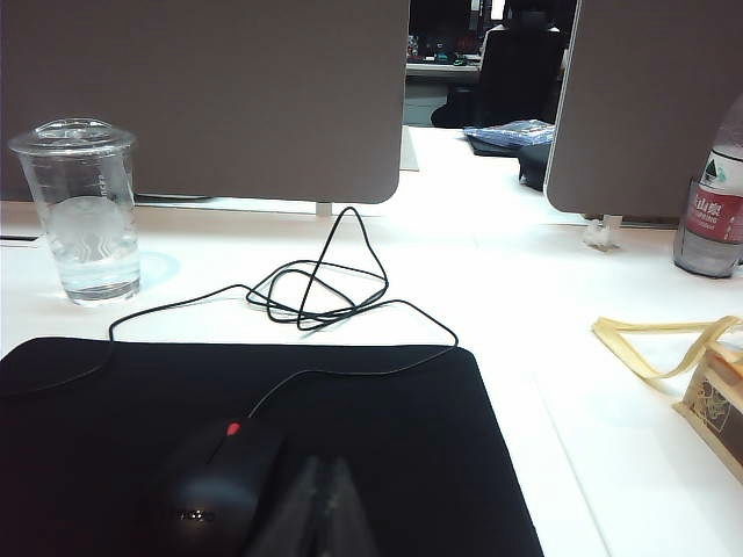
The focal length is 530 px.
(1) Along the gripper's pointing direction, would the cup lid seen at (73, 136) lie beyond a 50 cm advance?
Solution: No
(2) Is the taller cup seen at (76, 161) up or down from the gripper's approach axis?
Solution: down
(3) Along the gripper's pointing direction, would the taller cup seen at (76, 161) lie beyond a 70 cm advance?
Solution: No
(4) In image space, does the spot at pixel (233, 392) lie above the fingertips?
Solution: Yes
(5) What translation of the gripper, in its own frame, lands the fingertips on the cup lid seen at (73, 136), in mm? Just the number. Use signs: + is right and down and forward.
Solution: [-250, 48, 367]
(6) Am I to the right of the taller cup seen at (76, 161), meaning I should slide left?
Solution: Yes
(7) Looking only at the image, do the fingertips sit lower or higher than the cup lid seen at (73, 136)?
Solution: Lower
